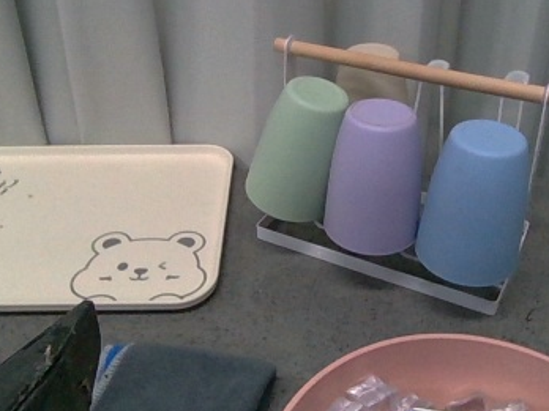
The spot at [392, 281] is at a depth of 54.4 centimeters.
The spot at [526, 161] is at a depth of 42.2 centimeters.
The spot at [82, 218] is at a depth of 63.5 centimeters.
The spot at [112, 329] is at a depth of 50.9 centimeters.
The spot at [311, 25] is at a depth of 64.1 centimeters.
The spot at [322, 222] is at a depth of 54.4 centimeters.
